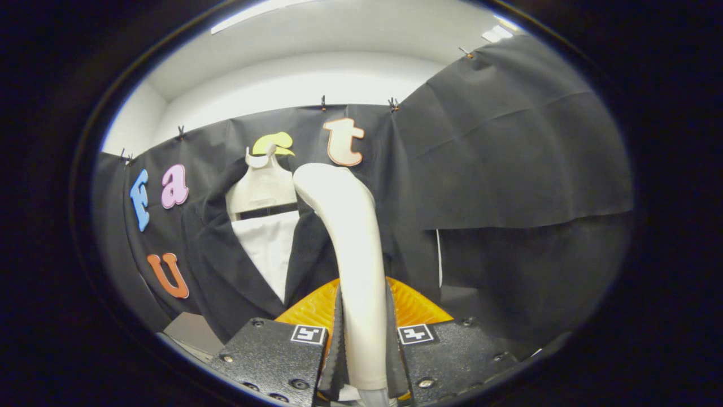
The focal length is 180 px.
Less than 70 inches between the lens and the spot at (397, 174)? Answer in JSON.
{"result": true}
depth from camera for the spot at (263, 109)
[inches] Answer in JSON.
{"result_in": 24.5}
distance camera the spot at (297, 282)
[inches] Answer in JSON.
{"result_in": 8.7}
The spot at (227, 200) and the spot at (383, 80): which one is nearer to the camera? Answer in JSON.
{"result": "spot at (227, 200)"}
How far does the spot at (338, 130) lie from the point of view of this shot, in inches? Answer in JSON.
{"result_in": 30.6}
